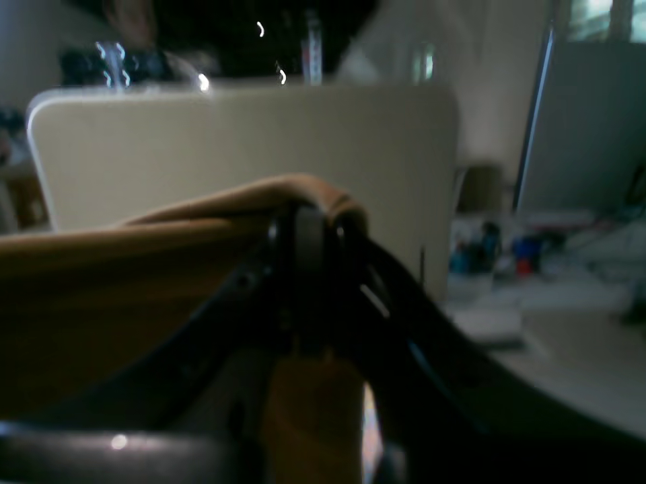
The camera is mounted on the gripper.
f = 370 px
The point at (225, 171) vs the point at (605, 181), which is nearer the lens? Tell me briefly. Should be the point at (225, 171).
How much is the distance from the point at (270, 136) to the point at (245, 134), in inches? Tell me briefly. Roughly 1.3 inches.
How much distance separates the camera from the point at (245, 134), in inches? Tell me briefly. Roughly 20.5 inches from the viewpoint.
please estimate depth for the point at (270, 136)
(Unit: inches) Answer in a sentence. That's 20.6 inches.
In this picture, how far from the camera is the point at (549, 354), in inches? Tell me briefly. 23.9 inches.
